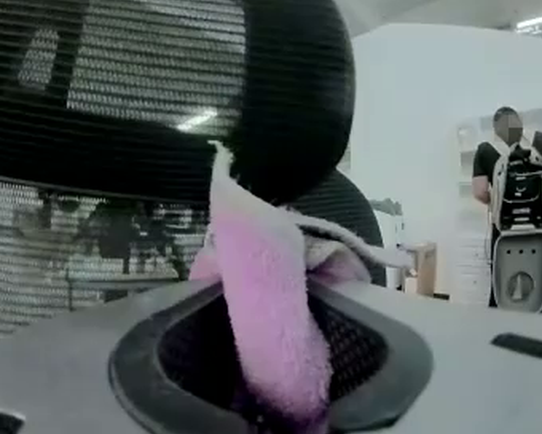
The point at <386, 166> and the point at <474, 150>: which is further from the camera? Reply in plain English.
Probably the point at <386, 166>.
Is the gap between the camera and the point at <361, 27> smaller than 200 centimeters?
No.
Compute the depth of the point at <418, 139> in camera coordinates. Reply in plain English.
The point at <418, 139> sits about 213 centimeters away.
